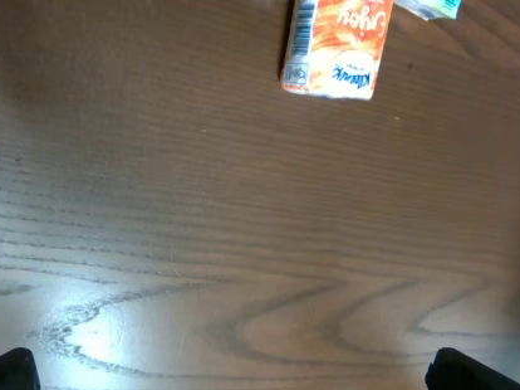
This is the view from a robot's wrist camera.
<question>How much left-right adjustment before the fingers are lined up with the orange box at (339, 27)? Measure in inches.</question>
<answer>Right: 2.4in.</answer>
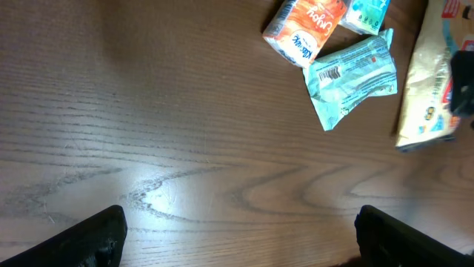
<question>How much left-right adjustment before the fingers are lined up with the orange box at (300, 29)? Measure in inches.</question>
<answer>Right: 2.2in.</answer>
